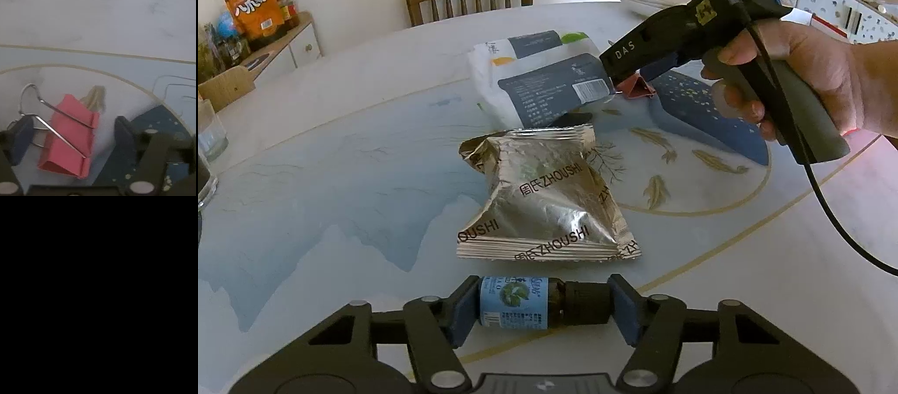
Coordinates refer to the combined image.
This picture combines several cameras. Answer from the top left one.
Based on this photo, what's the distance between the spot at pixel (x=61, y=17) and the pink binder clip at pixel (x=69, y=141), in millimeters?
Roughly 164 mm in a straight line.
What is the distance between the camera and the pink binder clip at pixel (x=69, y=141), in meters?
Approximately 0.147 m.
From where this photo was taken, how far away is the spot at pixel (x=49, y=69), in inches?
The camera is 8.1 in from the spot at pixel (x=49, y=69).
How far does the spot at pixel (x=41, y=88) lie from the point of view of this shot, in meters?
0.194 m from the camera.
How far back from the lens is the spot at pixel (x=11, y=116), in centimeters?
Its depth is about 17.5 cm.
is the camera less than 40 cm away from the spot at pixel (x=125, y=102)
Yes
